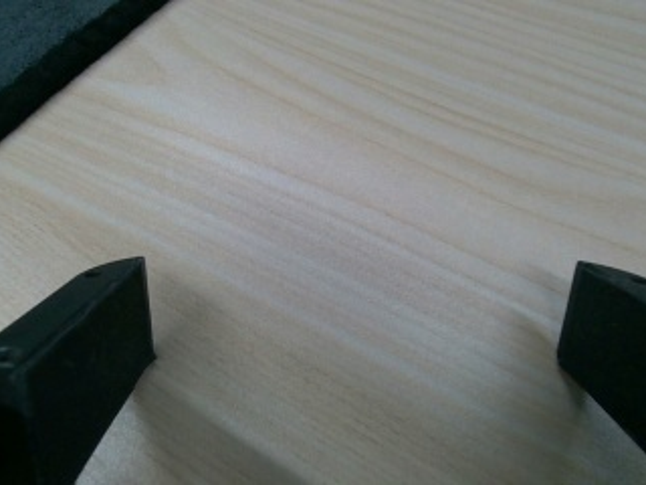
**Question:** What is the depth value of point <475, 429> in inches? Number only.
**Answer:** 3.6

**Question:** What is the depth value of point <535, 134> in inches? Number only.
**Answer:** 5.1

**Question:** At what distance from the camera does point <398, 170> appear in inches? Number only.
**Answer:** 4.8

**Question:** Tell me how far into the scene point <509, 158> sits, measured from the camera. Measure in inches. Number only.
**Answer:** 4.9

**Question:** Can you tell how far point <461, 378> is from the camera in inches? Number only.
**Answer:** 3.8

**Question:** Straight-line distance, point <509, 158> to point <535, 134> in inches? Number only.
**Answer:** 0.5

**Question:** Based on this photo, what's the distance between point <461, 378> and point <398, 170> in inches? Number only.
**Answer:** 2.2

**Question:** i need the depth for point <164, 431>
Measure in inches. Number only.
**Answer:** 3.5

